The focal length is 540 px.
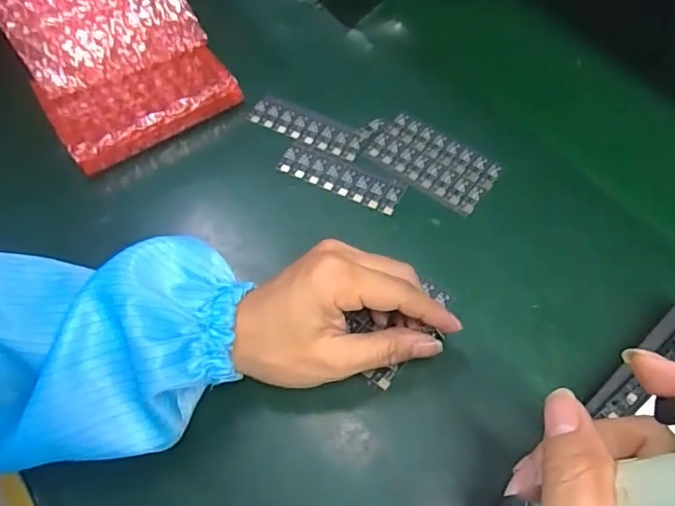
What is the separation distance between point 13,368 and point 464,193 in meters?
0.282

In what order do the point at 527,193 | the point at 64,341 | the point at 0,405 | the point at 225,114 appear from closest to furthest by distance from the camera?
1. the point at 64,341
2. the point at 0,405
3. the point at 527,193
4. the point at 225,114

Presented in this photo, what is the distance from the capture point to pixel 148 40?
1.405 feet

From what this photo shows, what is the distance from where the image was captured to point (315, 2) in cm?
49.5

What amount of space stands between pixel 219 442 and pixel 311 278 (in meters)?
0.120

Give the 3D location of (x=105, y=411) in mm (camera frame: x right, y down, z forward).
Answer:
(-113, 79, 290)

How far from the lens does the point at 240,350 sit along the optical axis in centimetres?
28.6

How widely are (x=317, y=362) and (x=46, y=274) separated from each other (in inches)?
6.10

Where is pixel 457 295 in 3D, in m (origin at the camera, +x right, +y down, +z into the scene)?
(0.077, 0.027, 0.333)

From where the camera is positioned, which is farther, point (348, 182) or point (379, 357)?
point (348, 182)

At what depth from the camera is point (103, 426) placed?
0.945 ft

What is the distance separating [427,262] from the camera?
34.7 centimetres

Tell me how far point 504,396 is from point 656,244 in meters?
0.157

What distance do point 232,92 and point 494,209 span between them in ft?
0.713

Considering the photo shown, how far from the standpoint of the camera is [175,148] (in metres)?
0.429

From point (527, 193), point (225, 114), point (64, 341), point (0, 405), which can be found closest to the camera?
point (64, 341)

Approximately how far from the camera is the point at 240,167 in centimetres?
41.1

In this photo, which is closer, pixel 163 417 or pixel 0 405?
pixel 163 417

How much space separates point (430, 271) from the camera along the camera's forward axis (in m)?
0.344

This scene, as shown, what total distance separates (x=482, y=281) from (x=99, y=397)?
22.2 cm

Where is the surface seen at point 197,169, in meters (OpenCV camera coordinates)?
(-0.102, -0.063, 0.421)

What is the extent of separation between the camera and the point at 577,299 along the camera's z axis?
0.328 m

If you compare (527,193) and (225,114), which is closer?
(527,193)
